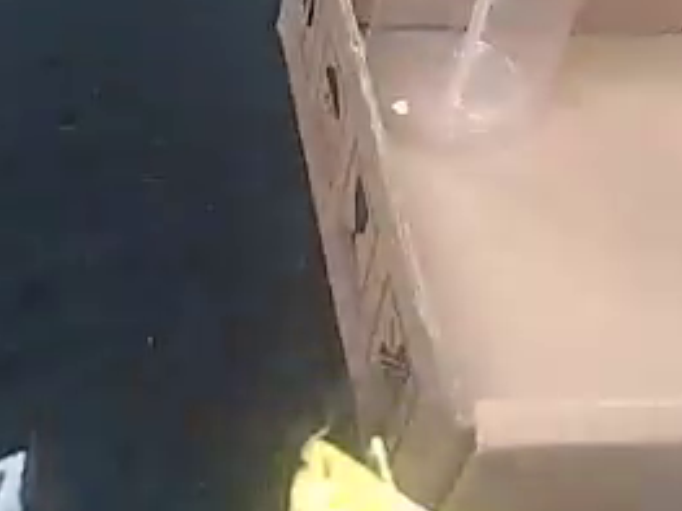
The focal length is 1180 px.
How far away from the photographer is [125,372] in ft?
0.709

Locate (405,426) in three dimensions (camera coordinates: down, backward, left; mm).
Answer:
(26, -184, -10)

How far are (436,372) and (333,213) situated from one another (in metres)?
0.065

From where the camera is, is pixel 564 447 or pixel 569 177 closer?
pixel 564 447

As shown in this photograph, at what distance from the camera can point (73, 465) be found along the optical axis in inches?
7.97

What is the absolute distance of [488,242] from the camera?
0.254 metres

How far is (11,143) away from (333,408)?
8.9cm

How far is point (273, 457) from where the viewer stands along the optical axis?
21.2 centimetres

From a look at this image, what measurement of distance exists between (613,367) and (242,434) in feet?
0.249

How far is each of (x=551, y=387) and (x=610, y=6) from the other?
0.357ft

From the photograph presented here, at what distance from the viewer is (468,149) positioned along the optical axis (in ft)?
0.885

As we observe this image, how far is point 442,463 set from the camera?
17.4 centimetres

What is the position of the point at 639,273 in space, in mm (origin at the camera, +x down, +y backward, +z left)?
(4, -257, -61)

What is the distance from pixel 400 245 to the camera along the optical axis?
0.614 feet

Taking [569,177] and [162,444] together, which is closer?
[162,444]

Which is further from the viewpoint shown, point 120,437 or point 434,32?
point 434,32

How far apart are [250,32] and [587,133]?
0.080 m

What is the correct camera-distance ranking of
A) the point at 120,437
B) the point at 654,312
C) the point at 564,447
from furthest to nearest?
the point at 654,312 → the point at 120,437 → the point at 564,447

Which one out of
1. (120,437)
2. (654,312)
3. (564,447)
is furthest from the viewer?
(654,312)

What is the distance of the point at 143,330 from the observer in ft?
0.729

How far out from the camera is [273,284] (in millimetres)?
235

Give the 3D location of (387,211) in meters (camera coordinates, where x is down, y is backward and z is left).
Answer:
(-0.007, -0.194, -0.007)

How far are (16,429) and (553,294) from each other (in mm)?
112
